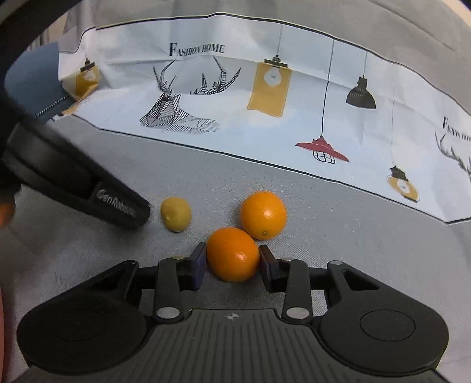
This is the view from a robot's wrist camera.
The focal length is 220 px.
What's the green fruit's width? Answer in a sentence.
I'd put it at 1.0 inches.
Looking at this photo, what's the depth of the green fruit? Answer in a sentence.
It's 6.6 inches away.
